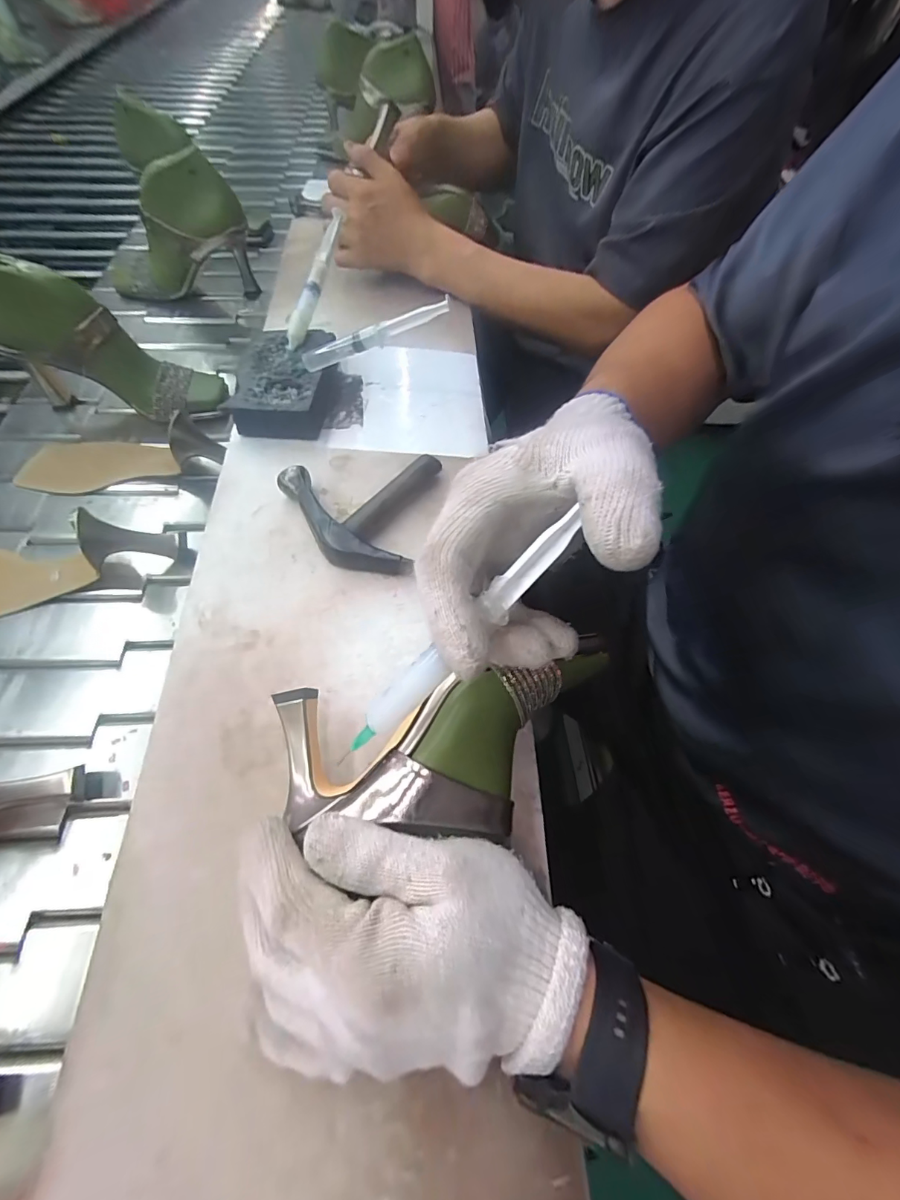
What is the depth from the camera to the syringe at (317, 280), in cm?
46.1
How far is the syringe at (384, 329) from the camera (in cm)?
41.1
